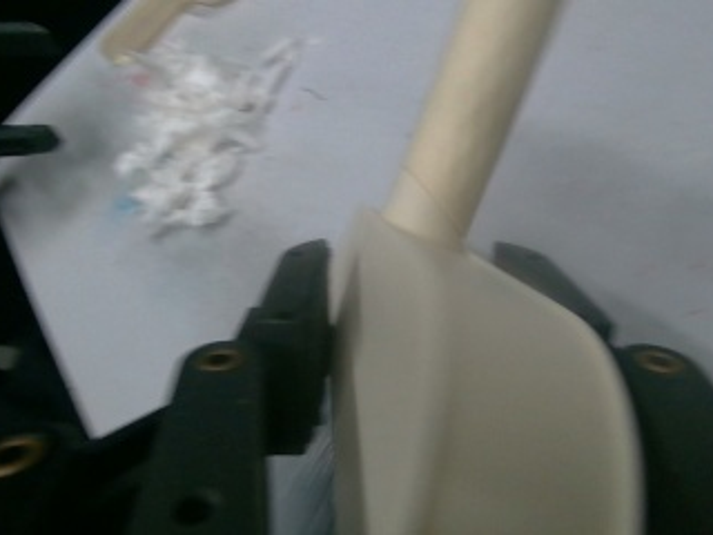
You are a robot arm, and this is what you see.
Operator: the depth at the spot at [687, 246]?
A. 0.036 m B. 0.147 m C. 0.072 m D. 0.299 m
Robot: B
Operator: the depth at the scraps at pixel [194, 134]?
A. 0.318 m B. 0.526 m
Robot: A
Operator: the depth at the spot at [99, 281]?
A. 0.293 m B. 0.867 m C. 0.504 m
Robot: A
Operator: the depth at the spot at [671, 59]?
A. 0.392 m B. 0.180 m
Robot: B
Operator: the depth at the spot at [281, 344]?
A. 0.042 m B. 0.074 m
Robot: B
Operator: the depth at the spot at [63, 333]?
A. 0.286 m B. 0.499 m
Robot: A
